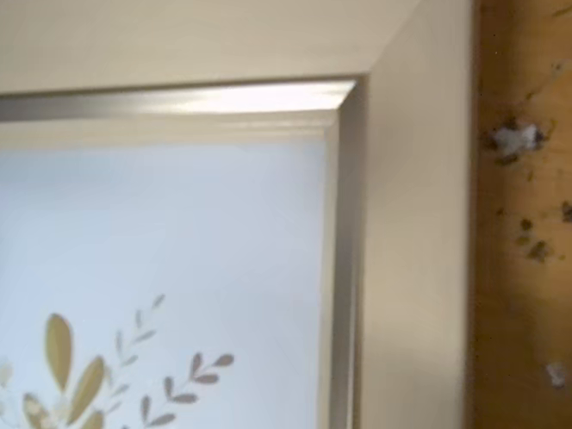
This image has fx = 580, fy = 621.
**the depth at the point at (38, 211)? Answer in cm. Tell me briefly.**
I'd estimate 11.5 centimeters.

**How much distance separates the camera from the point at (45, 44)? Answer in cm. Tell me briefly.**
I'd say 11.3 centimeters.

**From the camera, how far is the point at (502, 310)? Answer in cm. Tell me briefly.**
Approximately 9.5 centimeters.

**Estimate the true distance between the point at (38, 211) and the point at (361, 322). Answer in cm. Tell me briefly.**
6.6 centimeters or so.

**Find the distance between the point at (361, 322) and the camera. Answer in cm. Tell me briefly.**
8.5 centimeters.

